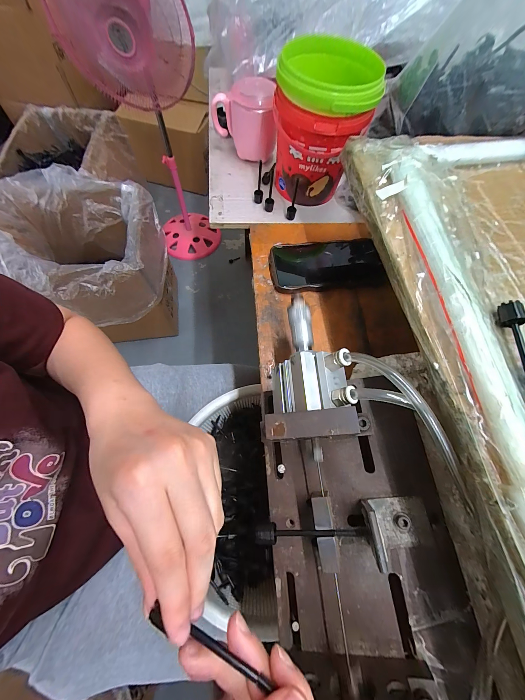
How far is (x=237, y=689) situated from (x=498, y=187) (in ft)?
1.45

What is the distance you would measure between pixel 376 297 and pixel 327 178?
19.8 centimetres

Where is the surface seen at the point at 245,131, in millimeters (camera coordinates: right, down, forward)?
(-29, -365, 420)

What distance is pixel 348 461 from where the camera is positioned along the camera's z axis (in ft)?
0.78

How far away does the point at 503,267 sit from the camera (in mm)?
214

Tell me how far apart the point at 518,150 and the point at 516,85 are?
10.3cm

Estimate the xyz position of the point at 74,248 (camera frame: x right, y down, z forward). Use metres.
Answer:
(-0.651, -0.351, 0.871)

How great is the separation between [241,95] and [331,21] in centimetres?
15.0

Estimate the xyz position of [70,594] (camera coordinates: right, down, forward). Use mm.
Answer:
(-233, 297, 306)

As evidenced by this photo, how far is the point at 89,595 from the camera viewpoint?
315mm

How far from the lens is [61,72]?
43.50 inches

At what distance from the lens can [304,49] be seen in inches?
13.06

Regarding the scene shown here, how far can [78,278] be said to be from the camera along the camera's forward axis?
2.112 feet

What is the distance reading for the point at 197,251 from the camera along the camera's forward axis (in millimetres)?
1253

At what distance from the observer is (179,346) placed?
1.10m

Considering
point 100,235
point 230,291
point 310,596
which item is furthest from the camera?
point 230,291

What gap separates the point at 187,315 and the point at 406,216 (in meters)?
1.04

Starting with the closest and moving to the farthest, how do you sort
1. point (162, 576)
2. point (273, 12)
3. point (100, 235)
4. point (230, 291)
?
point (162, 576), point (273, 12), point (100, 235), point (230, 291)

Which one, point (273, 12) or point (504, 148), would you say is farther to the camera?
point (273, 12)

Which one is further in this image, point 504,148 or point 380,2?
point 380,2

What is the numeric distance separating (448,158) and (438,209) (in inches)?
2.93

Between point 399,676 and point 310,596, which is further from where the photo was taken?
point 310,596

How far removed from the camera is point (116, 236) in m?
0.83
